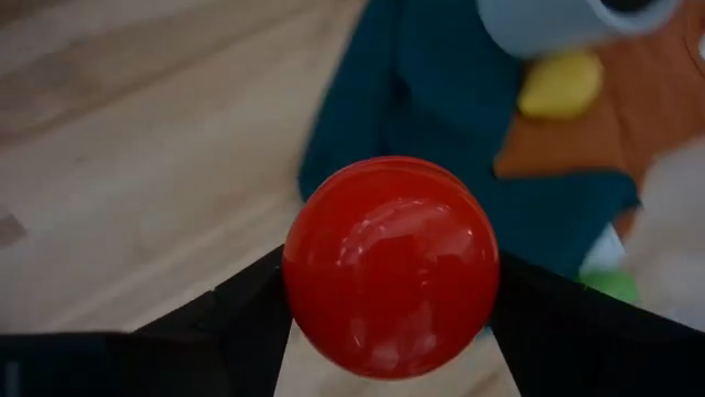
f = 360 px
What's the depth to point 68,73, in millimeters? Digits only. 187
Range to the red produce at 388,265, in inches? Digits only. 3.0
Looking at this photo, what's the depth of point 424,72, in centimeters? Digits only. 23.8
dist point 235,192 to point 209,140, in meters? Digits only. 0.035
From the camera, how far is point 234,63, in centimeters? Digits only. 21.1
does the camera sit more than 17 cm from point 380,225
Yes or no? no
